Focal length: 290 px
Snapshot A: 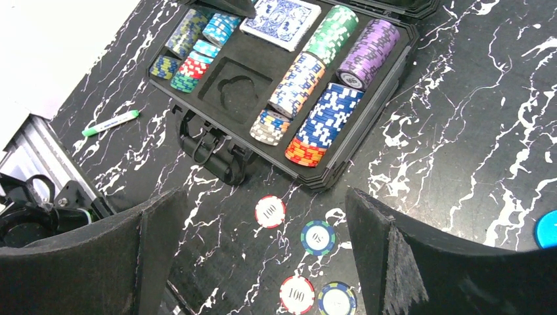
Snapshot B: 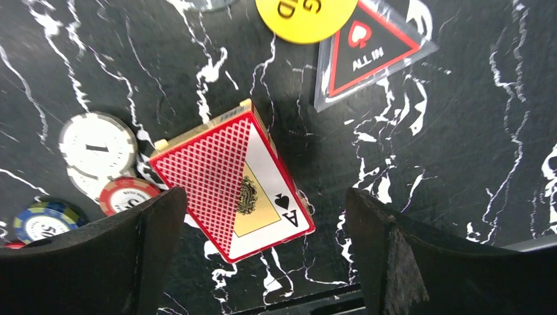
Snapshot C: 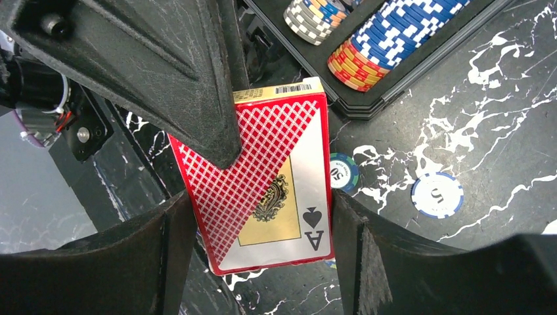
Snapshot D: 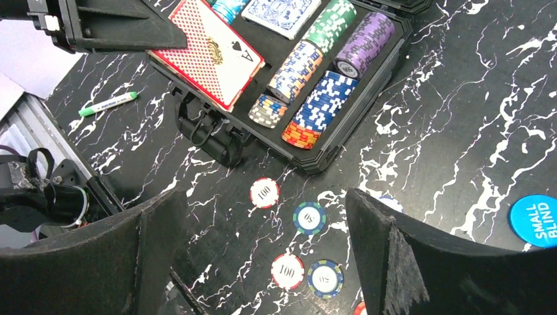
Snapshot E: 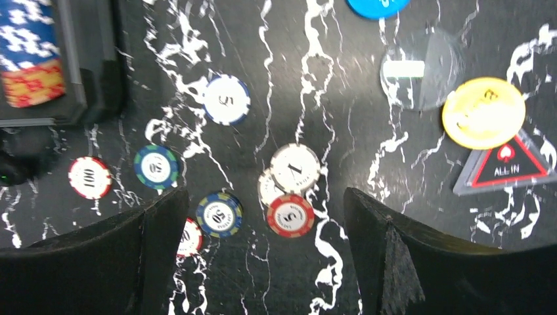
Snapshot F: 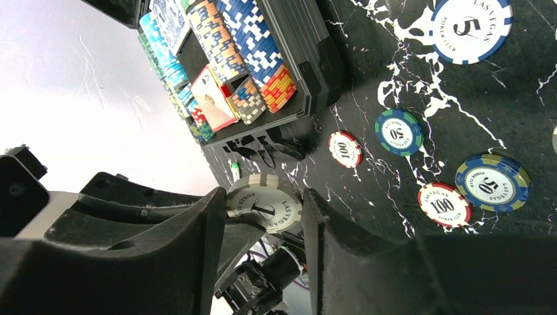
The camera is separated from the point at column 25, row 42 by 57.1 cm.
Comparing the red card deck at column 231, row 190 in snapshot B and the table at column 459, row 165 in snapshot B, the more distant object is the table.
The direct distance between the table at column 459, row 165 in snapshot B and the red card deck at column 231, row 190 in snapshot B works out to 15.7 cm.
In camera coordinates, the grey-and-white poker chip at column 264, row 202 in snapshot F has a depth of 14.3 cm.
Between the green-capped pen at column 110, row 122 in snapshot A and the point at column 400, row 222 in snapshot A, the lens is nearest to the point at column 400, row 222 in snapshot A.
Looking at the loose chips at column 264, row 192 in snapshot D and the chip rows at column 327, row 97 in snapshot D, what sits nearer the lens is the chip rows.
